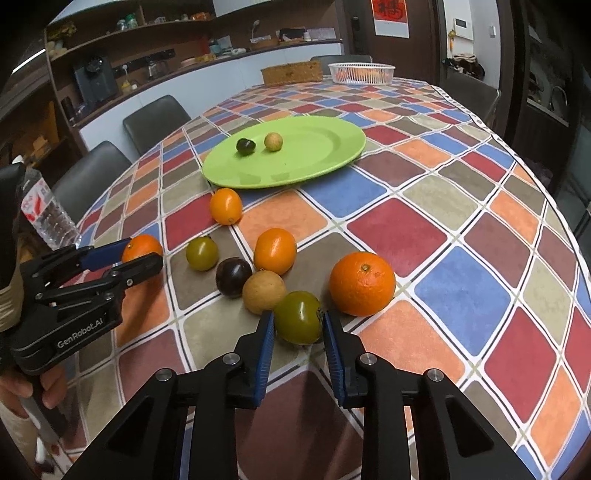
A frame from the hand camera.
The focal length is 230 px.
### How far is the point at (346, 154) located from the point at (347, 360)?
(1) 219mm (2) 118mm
1

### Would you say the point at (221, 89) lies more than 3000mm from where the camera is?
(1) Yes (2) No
2

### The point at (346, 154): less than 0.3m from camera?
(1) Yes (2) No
1

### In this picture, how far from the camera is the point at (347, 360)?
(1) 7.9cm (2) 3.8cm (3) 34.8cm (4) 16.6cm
1

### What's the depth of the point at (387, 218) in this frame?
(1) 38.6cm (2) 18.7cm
2

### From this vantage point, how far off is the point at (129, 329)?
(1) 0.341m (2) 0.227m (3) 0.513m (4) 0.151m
4

